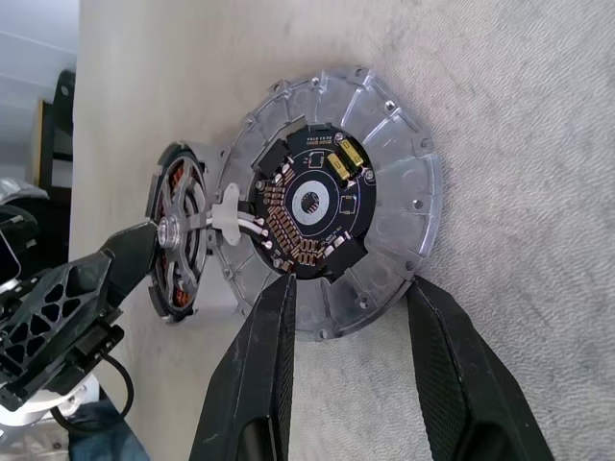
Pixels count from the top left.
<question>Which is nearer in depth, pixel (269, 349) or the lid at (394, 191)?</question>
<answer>pixel (269, 349)</answer>
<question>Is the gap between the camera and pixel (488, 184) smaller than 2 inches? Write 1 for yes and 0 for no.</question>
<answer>0</answer>
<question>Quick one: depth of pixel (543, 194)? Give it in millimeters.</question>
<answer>92</answer>
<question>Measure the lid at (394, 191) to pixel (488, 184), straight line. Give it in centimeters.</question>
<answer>2.5</answer>
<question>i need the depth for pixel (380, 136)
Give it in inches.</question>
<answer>4.3</answer>
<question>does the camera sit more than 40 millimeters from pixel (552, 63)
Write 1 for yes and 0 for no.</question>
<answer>1</answer>
